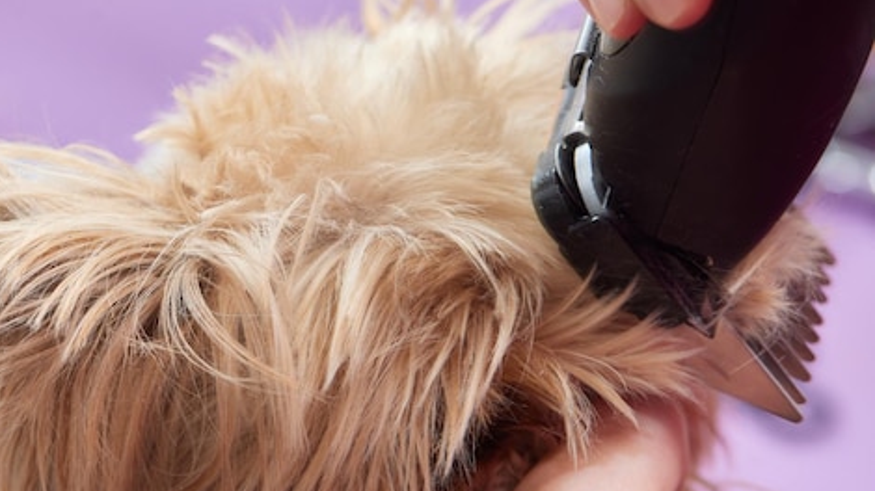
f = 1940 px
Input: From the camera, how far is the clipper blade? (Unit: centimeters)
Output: I'd estimate 37.6 centimetres.
